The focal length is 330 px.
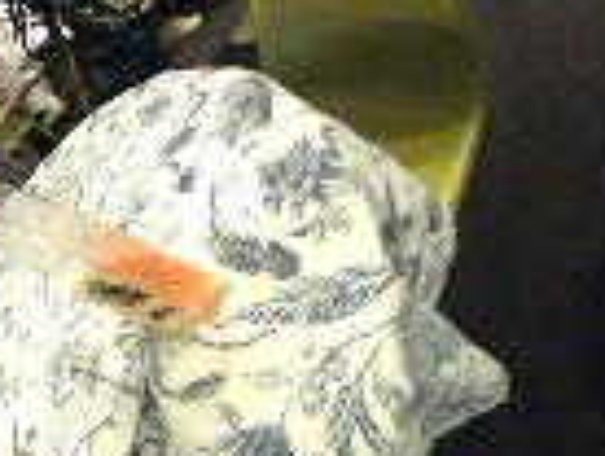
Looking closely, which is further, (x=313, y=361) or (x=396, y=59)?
(x=396, y=59)

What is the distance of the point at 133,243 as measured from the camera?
17.7cm

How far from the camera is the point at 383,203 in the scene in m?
0.326

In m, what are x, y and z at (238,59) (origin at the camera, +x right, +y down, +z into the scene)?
(-0.409, -1.164, 2.110)

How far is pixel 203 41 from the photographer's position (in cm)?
258.2

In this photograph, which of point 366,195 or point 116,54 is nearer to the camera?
point 366,195

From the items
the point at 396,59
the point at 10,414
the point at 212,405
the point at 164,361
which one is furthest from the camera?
the point at 396,59

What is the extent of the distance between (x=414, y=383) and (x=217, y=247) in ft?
0.596

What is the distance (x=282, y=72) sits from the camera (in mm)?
730

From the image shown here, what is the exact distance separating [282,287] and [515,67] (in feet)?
5.177

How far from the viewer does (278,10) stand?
0.632m

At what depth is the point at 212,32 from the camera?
260.4 cm

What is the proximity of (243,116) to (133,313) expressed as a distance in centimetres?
23.0

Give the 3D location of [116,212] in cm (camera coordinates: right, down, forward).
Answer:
(-22.7, -2.2, 36.5)

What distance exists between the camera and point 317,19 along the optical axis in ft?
1.996

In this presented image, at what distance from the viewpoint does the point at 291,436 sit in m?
0.174

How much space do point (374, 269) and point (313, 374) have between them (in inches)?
2.98

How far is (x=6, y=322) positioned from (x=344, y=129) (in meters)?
0.569

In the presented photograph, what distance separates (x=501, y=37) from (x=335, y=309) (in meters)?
1.793

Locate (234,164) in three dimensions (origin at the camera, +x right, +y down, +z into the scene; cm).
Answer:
(-6.4, -6.1, 30.8)

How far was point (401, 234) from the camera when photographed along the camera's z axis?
37.1cm

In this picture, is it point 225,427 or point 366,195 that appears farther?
point 366,195

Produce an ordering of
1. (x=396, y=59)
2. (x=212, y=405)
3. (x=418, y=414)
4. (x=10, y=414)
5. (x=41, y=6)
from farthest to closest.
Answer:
(x=41, y=6) → (x=396, y=59) → (x=10, y=414) → (x=212, y=405) → (x=418, y=414)
